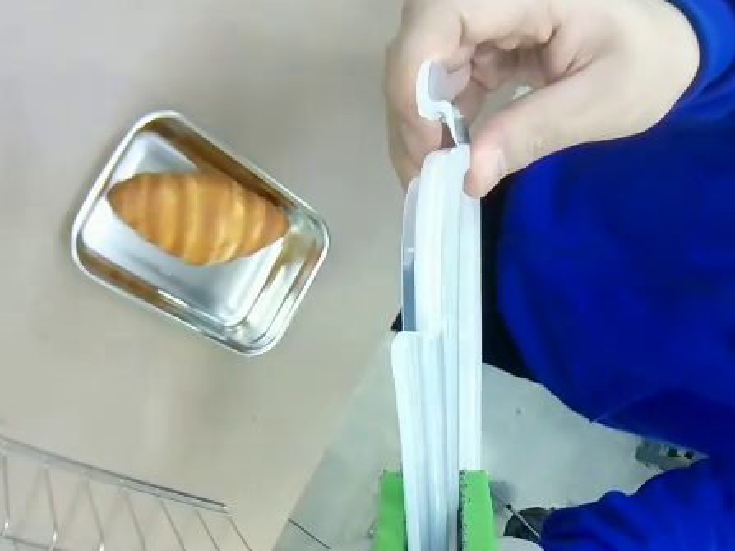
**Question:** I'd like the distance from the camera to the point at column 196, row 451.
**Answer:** 50.6 centimetres

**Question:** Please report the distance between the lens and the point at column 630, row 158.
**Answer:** 48.5 centimetres

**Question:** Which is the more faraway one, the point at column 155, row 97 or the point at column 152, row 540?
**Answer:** the point at column 152, row 540

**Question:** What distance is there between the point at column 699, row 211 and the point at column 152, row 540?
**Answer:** 55.7 centimetres

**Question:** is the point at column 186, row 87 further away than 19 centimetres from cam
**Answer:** yep

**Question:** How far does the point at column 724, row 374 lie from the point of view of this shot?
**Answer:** 40.4 centimetres

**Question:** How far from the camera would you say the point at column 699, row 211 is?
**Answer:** 42.0 centimetres

